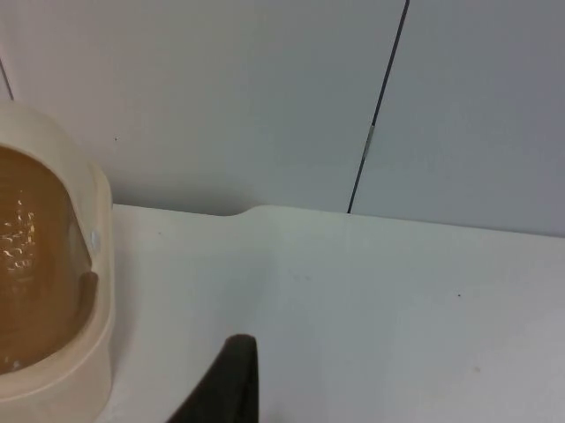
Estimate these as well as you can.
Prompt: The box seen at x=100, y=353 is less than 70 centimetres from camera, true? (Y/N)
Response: Y

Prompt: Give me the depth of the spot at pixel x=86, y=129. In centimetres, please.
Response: About 62.3 centimetres from the camera.

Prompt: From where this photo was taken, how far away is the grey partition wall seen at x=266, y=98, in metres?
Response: I'd say 0.572 metres.

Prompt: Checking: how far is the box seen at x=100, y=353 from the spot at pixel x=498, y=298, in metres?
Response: Somewhere around 0.448 metres.

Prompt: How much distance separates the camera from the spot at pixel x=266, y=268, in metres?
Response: The spot at pixel x=266, y=268 sits about 0.634 metres away.

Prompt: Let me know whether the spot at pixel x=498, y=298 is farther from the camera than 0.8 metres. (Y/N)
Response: N

